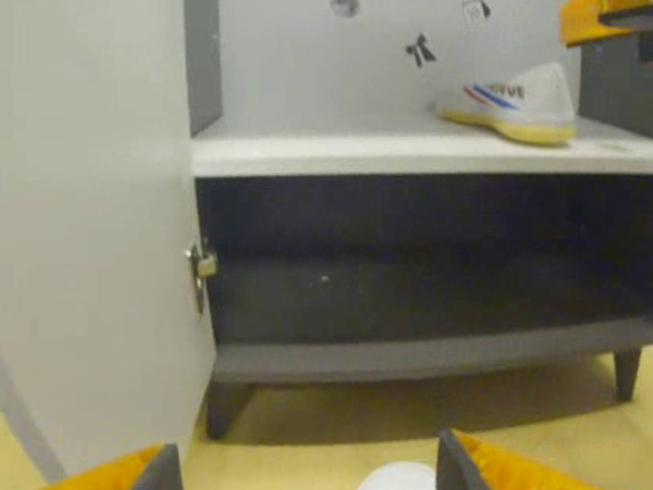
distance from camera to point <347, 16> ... 58.0 centimetres
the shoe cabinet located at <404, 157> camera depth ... 37.3 centimetres
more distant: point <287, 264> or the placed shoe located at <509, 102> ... point <287, 264>
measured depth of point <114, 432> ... 22.3 centimetres
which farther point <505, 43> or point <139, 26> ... point <505, 43>
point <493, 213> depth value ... 65.8 centimetres
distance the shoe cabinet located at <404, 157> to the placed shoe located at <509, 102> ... 13.0 centimetres
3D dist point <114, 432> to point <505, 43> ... 68.1 centimetres
